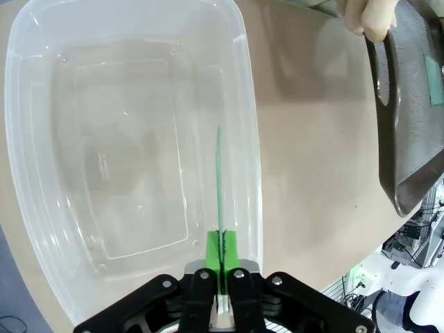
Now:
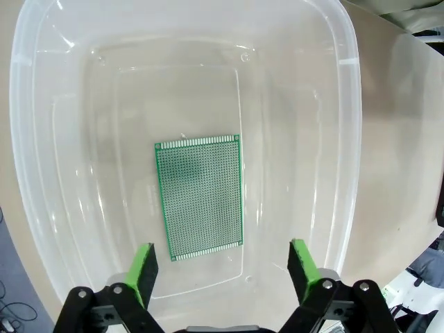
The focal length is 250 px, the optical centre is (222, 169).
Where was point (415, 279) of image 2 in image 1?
[392, 262]
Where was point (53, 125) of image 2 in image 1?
[31, 109]
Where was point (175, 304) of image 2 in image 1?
[130, 265]
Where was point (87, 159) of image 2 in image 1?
[54, 134]
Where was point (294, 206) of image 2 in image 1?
[229, 174]
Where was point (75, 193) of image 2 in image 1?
[45, 162]
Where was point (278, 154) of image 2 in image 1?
[208, 128]
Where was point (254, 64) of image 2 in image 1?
[181, 56]
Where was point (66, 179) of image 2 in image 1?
[39, 150]
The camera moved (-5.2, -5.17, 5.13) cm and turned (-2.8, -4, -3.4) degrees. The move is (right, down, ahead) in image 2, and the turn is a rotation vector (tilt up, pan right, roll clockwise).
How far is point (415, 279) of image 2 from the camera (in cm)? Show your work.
Match in image 1: (392, 262)
Lens distortion: too large to triangulate
Estimated depth ≈ 65.4 cm
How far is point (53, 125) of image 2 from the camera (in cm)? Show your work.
Match in image 1: (31, 109)
Lens distortion: too large to triangulate
Estimated depth ≈ 16.9 cm
